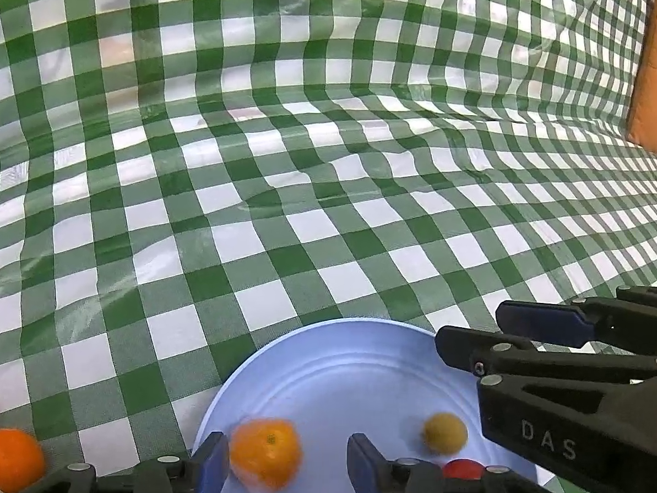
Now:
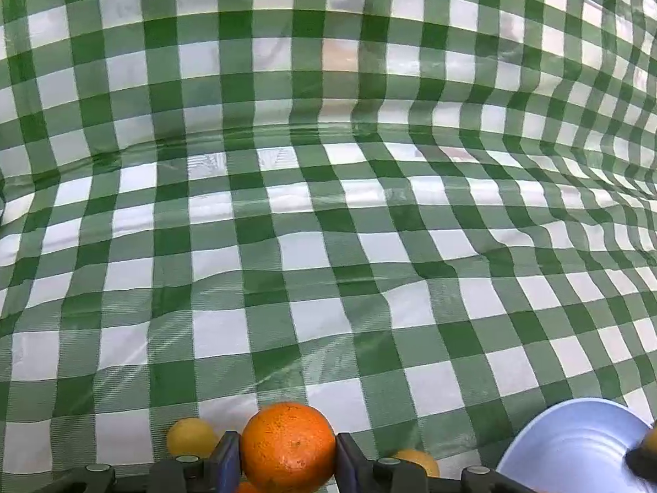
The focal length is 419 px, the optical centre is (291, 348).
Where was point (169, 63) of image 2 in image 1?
out of view
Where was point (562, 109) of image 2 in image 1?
[370, 48]
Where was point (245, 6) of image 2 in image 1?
[26, 30]
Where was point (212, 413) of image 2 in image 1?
out of view
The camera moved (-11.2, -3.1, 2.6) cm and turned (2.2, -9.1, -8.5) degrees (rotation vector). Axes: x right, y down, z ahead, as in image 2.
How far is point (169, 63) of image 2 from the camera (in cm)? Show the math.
In image 1: out of view, so can't triangulate
Depth ≈ 24.9 cm
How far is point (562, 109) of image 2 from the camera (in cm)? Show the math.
In image 1: (370, 48)
Lens distortion: too large to triangulate
Depth ≈ 34.0 cm
